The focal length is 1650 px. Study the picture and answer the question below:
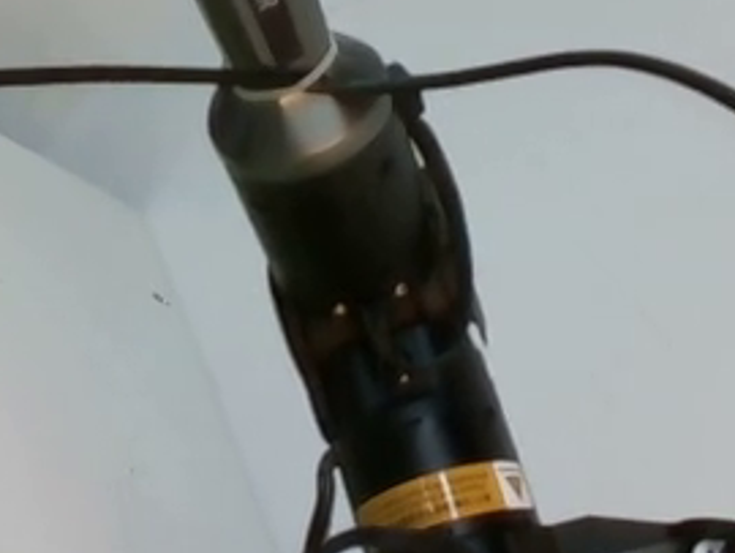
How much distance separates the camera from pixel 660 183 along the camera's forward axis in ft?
3.22

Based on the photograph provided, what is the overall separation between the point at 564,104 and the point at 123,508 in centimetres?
38.0

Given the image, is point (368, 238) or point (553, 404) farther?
point (553, 404)

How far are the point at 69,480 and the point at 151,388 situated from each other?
0.661 feet

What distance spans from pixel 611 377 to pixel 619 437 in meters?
0.04

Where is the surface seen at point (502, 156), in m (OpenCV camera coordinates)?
(0.089, -0.079, 1.099)

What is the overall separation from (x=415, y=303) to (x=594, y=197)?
0.52m

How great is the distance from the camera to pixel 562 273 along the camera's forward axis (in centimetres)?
101.6

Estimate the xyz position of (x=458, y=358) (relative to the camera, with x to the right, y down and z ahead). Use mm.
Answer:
(28, 25, 516)

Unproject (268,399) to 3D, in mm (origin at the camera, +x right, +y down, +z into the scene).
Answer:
(-74, 91, 1225)

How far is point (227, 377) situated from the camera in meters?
1.28

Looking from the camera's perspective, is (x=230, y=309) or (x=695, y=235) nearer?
(x=695, y=235)

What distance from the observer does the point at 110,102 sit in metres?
1.49

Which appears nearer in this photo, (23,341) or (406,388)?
(406,388)

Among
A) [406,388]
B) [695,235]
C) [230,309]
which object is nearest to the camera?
[406,388]

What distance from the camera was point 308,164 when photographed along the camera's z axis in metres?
0.49

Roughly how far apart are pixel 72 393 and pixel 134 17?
19.89 inches

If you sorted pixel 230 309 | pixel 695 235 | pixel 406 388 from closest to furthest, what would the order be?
pixel 406 388, pixel 695 235, pixel 230 309

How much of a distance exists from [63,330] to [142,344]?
94 millimetres

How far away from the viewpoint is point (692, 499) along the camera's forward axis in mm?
885

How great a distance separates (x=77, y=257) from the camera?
51.71 inches

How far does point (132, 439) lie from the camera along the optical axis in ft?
3.62

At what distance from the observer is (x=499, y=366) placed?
1.03 metres
